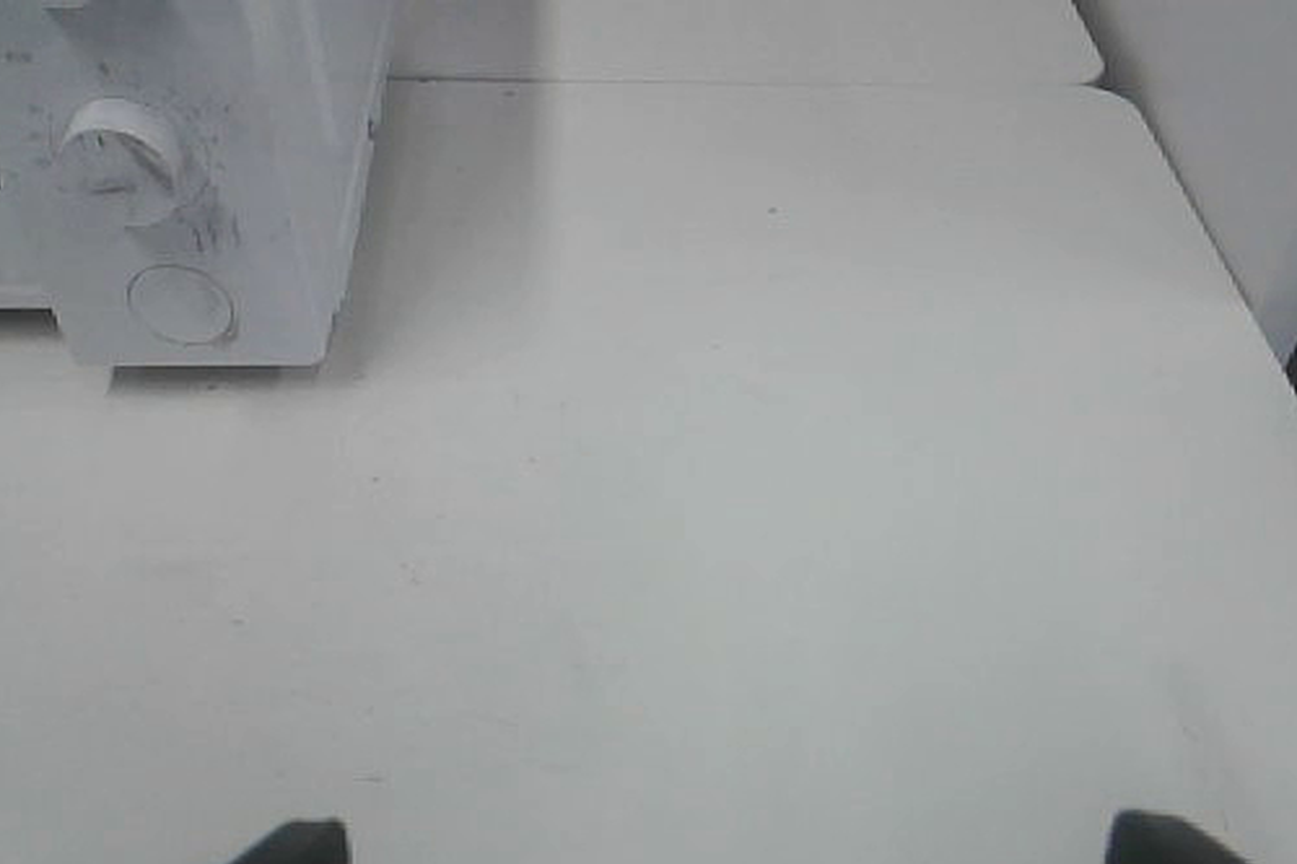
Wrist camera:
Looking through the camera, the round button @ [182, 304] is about 19 inches away.
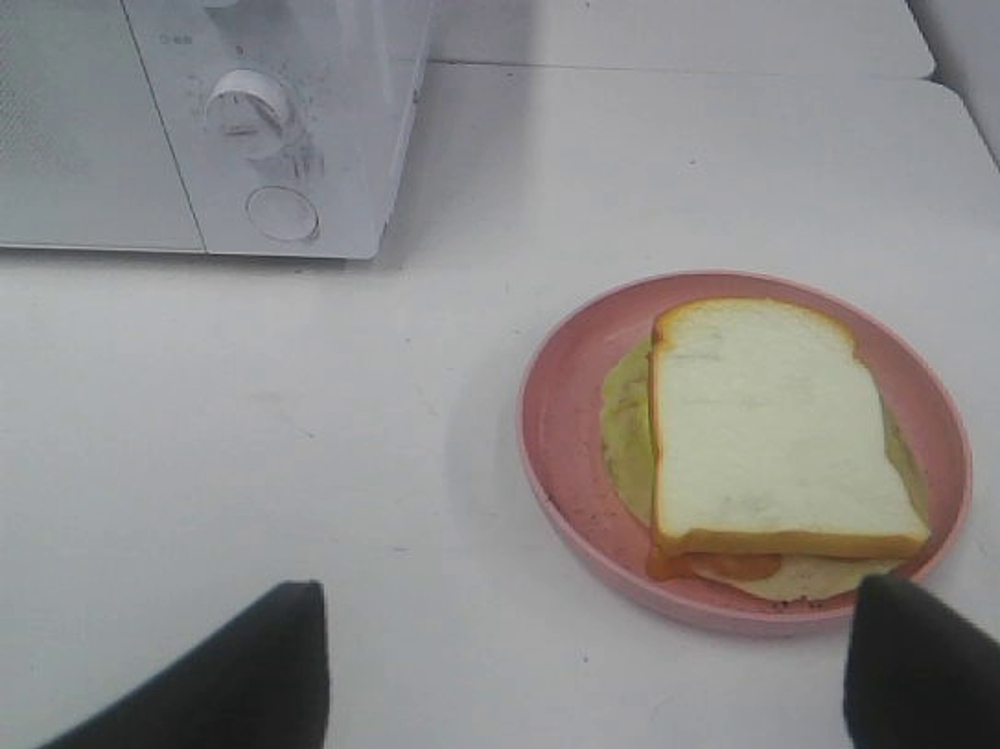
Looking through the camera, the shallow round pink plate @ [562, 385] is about 18 inches away.
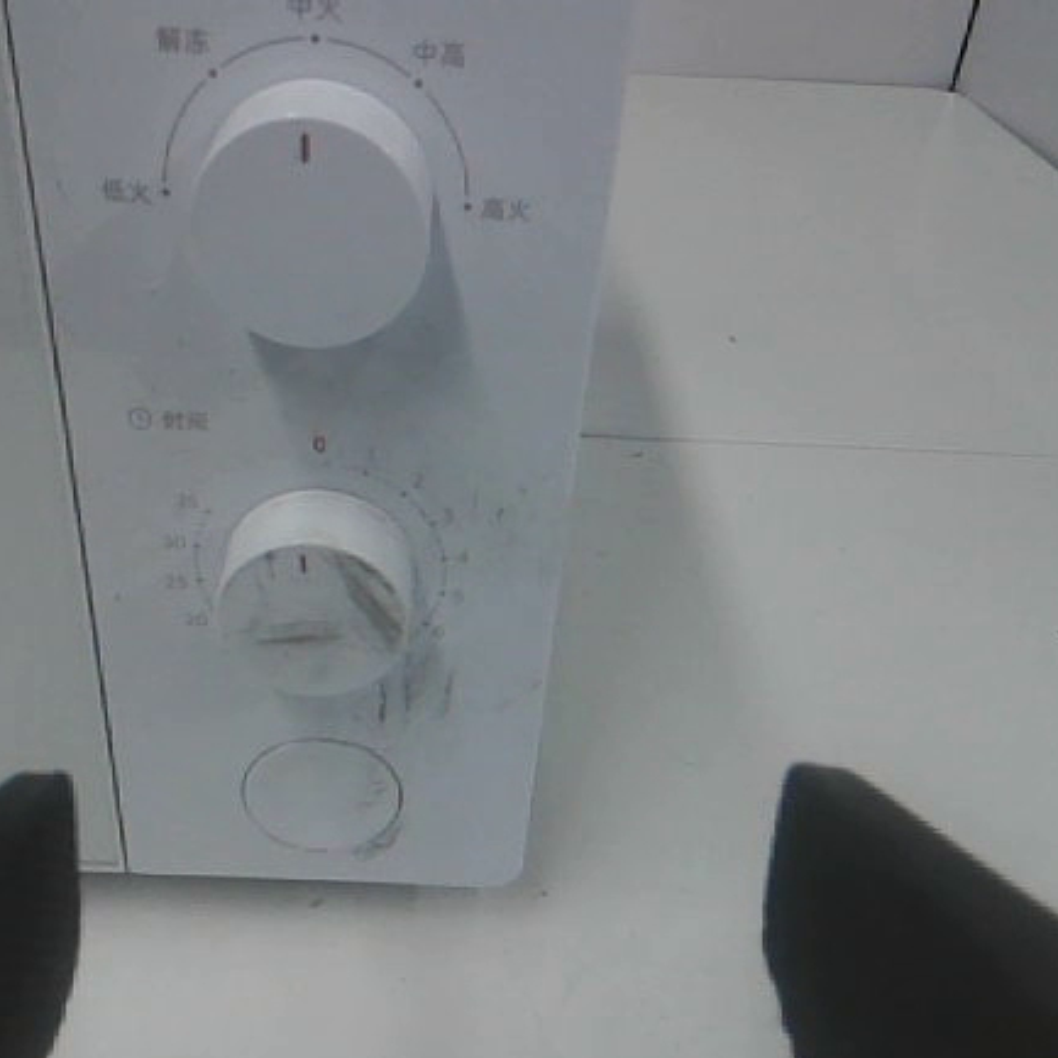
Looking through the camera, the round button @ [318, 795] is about 11 inches away.
